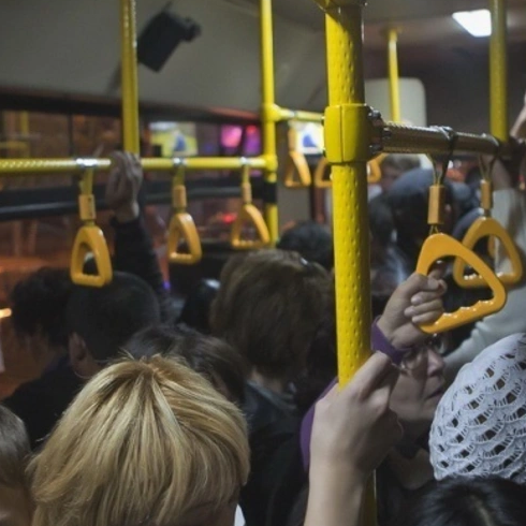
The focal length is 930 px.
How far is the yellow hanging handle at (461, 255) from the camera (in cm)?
152.7
